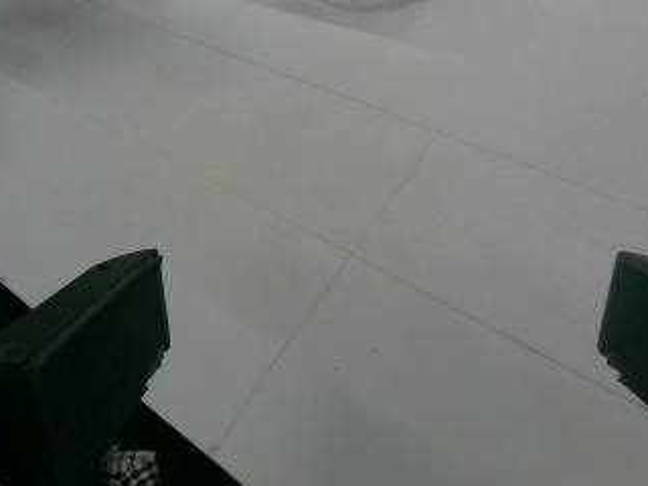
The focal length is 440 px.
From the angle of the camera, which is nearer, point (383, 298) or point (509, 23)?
point (383, 298)

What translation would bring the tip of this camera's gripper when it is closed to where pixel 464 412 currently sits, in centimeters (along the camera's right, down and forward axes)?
(4.5, 6.1, 6.6)

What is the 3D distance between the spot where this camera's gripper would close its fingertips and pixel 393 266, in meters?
0.10

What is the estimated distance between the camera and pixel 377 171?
0.803ft

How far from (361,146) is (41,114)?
0.23 metres

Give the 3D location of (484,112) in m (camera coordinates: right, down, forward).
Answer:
(0.095, -0.077, 0.255)

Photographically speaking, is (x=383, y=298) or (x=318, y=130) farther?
(x=318, y=130)

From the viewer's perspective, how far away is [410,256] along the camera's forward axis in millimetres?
216

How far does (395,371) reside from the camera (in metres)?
0.19

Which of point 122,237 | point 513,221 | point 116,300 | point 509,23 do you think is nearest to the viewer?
point 116,300

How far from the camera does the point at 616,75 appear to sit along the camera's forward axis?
25.6cm

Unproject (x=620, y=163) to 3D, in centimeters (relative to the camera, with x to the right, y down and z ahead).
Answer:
(15.8, -4.2, 22.6)

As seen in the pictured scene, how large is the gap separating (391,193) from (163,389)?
14.8 cm

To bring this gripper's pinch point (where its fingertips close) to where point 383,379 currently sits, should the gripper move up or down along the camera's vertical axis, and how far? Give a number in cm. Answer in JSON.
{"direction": "down", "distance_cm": 5.1}

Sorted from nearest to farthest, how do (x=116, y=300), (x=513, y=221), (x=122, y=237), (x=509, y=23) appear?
(x=116, y=300), (x=513, y=221), (x=122, y=237), (x=509, y=23)

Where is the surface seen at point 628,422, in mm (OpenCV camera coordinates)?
(121, 71, 168)

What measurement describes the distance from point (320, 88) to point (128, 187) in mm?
133

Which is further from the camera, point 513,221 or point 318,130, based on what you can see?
point 318,130

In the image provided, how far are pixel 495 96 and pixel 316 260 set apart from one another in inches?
5.88

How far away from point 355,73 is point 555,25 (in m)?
0.14

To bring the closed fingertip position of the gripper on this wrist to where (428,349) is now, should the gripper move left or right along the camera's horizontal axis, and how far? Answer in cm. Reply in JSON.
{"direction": "right", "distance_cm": 3.3}

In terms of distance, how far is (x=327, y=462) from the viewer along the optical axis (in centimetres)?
17.7

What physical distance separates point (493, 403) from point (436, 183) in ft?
0.38

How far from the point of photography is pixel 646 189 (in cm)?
21.6

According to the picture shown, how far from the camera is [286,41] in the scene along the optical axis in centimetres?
31.2

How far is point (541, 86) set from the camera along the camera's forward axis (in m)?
0.26

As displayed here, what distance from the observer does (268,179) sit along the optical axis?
0.25 m
